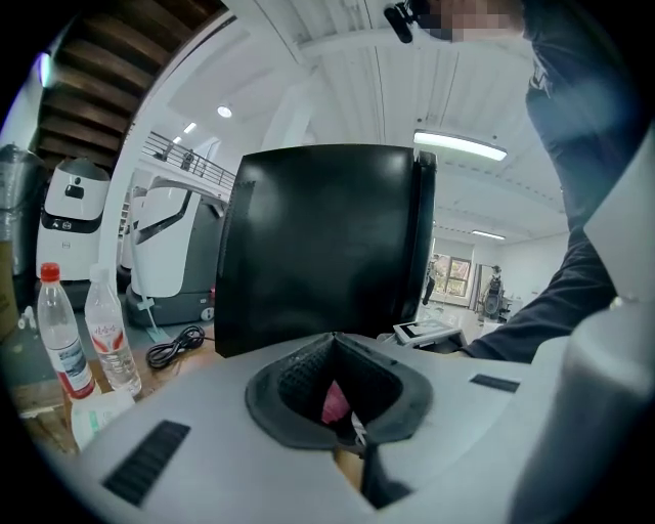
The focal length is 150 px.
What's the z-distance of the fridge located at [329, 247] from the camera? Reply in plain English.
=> Looks like 23.2cm.
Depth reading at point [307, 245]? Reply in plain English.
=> It's 24.0cm away.
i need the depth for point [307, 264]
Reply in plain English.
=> Its depth is about 24.1cm.
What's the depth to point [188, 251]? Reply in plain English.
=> About 91.8cm.
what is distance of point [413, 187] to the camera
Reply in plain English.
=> About 20.0cm.
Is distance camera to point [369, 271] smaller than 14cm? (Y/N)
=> N
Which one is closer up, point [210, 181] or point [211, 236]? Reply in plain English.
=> That would be point [211, 236].
